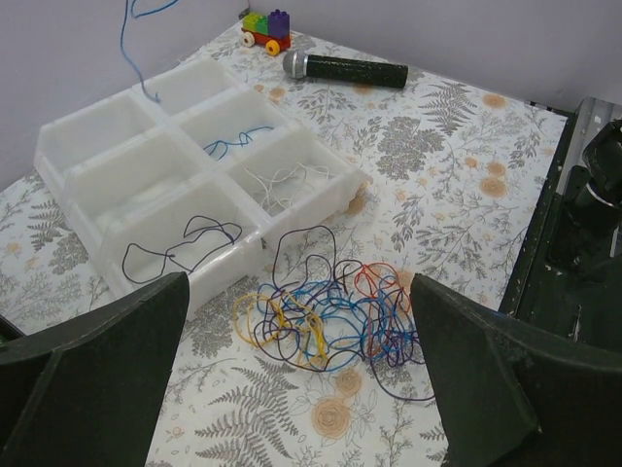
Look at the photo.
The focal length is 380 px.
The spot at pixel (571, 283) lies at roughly 48.0 centimetres from the camera.
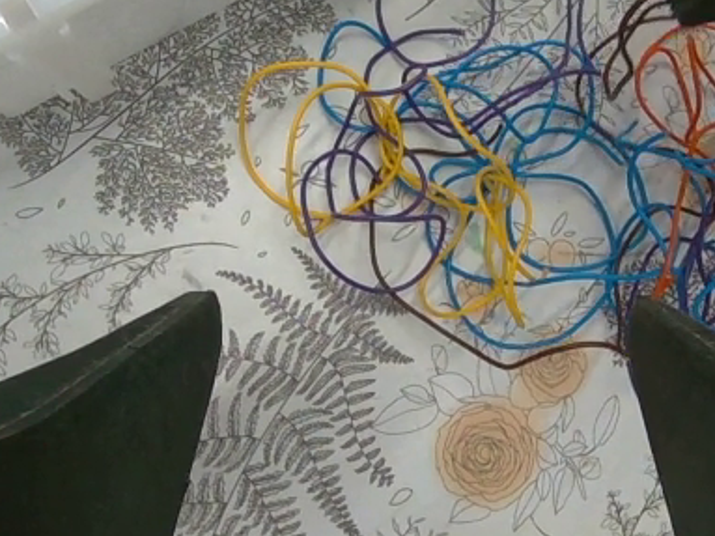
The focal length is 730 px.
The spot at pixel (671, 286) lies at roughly 28.1 centimetres from the camera.
